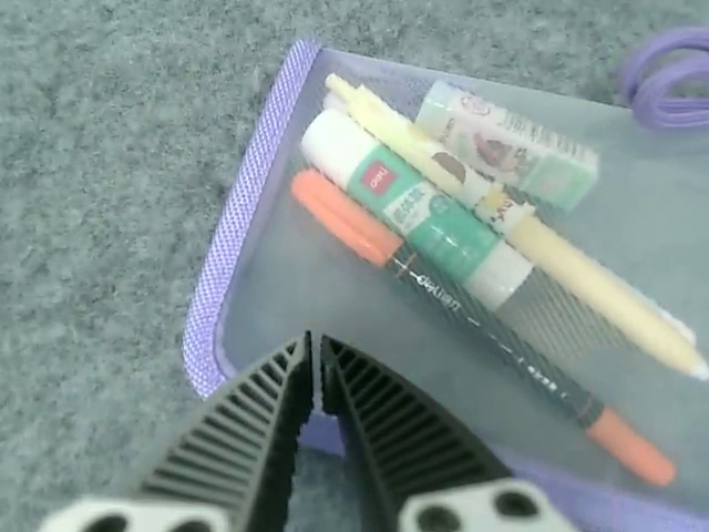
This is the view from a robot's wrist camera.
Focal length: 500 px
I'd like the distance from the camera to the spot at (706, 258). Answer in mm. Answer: 171 mm
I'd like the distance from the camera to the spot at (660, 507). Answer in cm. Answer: 14.3 cm
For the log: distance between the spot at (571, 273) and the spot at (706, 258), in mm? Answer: 52 mm
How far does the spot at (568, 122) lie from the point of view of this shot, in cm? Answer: 18.7 cm
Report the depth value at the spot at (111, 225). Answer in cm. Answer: 16.9 cm
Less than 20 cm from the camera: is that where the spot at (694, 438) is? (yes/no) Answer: Yes
